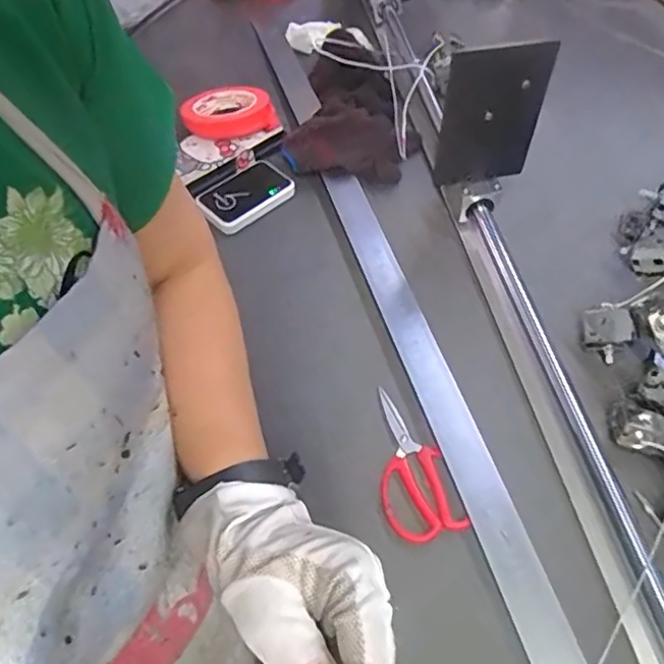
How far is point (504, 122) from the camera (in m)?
0.587
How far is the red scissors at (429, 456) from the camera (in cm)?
51.6
